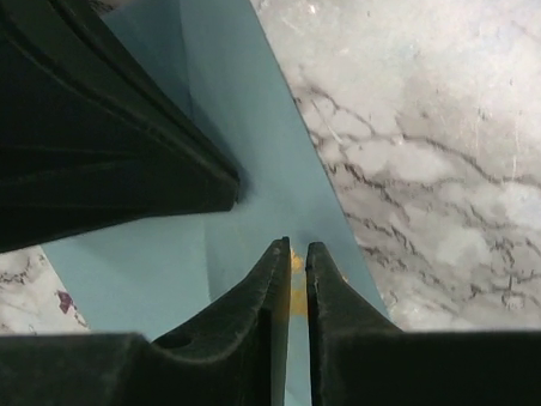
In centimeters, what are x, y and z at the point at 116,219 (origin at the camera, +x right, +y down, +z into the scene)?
(-4.6, 0.5, 14.5)

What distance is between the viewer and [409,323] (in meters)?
0.17

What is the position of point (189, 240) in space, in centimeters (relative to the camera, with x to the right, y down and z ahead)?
(-2.9, 1.3, 17.6)

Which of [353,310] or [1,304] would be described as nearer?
[353,310]

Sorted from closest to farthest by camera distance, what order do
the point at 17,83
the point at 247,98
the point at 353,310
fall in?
1. the point at 353,310
2. the point at 17,83
3. the point at 247,98

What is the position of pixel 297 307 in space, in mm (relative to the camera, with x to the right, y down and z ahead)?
(10, 38, 174)

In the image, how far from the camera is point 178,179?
0.14 meters

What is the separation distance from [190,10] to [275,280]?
0.09 m

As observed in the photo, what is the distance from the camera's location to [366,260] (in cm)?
16.9

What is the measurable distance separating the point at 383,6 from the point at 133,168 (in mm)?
91

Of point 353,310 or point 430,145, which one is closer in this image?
point 353,310

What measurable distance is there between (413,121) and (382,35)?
0.03 m

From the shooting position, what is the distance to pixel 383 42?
148 millimetres

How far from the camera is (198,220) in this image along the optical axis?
173mm

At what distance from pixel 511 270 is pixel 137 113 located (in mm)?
135

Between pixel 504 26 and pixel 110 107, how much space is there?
0.392ft

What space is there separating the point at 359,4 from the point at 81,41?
0.08 meters

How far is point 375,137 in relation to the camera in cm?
15.6

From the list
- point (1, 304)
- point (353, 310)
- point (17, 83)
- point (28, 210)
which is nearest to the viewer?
point (353, 310)

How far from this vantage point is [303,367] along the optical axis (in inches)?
7.11

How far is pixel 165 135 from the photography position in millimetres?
130

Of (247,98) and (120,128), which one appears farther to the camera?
(247,98)

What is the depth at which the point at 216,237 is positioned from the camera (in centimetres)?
17.4
